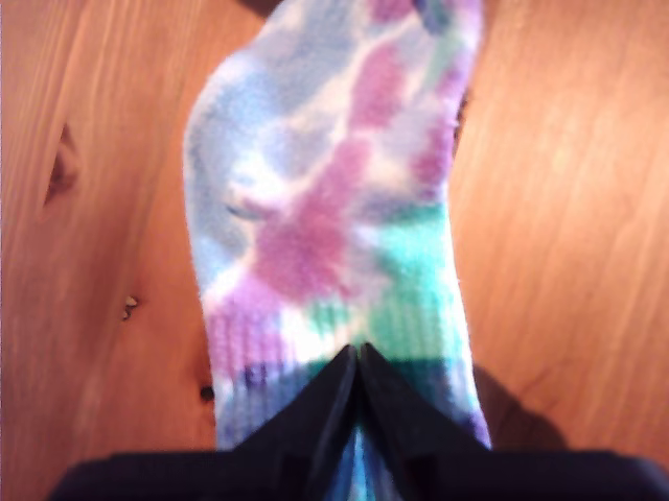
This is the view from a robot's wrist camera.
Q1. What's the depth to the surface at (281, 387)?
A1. 119 mm

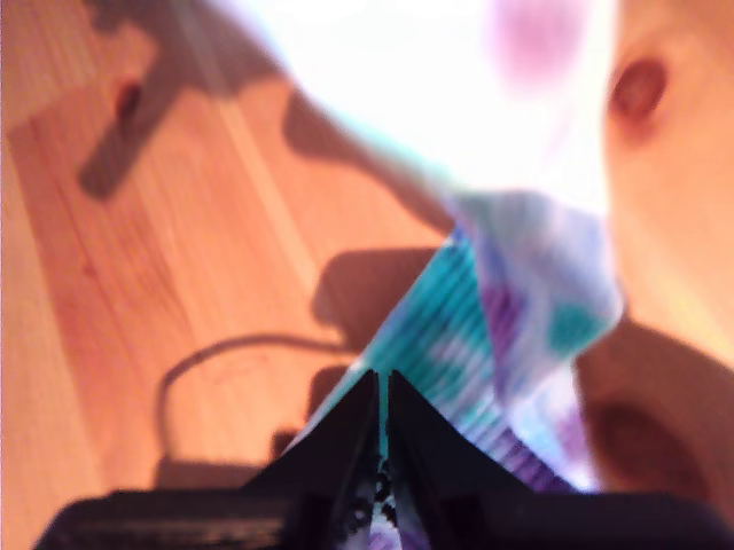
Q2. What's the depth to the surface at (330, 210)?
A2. 177 mm

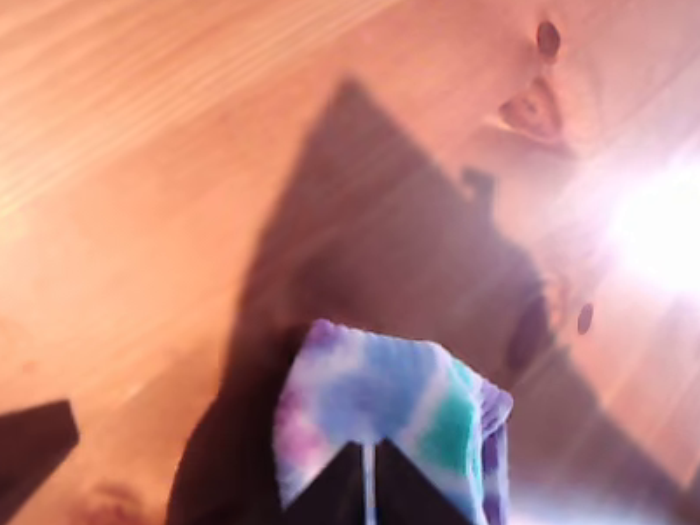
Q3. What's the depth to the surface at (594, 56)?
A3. 312 mm

